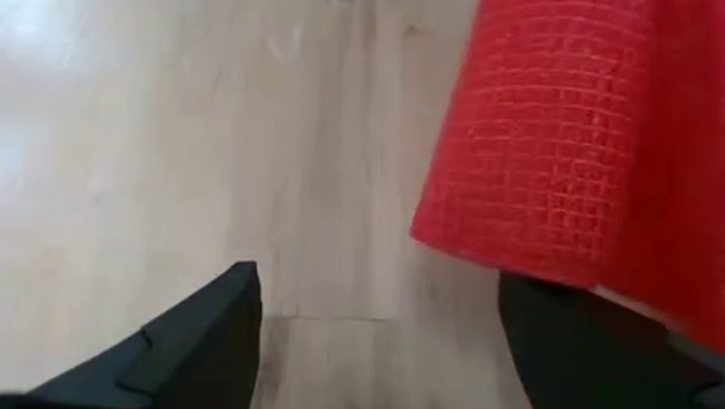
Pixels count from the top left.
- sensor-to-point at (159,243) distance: 5.3 in.
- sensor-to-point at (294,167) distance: 5.7 in.
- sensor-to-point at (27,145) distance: 6.1 in.
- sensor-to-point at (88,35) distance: 7.0 in.
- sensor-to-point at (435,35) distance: 6.5 in.
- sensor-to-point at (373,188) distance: 5.6 in.
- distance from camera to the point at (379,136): 5.9 in.
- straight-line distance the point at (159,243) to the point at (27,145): 2.3 in.
